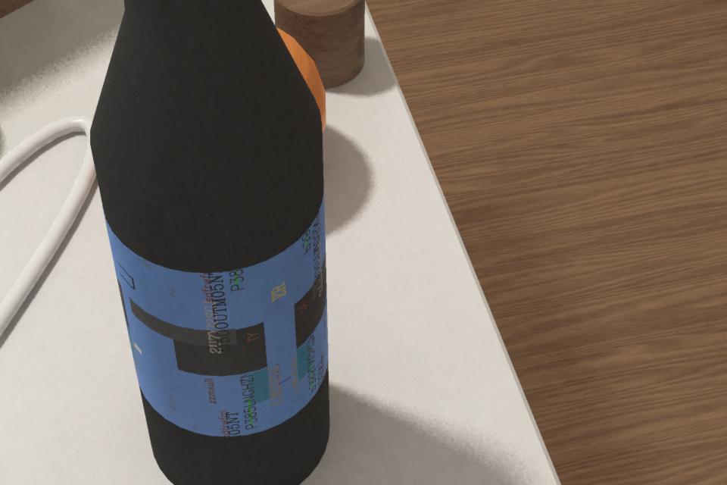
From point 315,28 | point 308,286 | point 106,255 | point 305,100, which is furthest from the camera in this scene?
point 315,28

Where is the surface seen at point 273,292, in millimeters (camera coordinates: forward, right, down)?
(362, -24, 13)

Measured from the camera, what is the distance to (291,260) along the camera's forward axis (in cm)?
35.9

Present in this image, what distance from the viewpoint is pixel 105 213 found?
0.357 metres

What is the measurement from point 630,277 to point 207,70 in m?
1.445

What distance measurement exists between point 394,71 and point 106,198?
164.1cm

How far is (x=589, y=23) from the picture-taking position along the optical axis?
204.3cm

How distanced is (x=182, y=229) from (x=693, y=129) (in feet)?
5.381

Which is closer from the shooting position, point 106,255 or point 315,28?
point 106,255

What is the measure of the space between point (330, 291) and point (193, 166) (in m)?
0.175

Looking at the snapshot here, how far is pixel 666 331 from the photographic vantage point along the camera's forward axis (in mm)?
1650

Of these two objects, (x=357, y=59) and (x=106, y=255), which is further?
(x=357, y=59)

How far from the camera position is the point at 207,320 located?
0.363 m

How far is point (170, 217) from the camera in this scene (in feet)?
1.095

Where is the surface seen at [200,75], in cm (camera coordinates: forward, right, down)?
(31.4, -3.8, -3.9)

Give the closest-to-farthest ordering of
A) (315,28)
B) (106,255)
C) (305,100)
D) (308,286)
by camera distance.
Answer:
1. (305,100)
2. (308,286)
3. (106,255)
4. (315,28)

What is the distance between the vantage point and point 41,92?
0.565 m

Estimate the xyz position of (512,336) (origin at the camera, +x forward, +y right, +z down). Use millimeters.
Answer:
(1644, 181, 114)

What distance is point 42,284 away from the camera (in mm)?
495

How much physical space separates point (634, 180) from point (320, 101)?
4.509 feet

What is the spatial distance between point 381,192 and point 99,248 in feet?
0.361

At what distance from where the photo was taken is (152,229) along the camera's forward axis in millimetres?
340
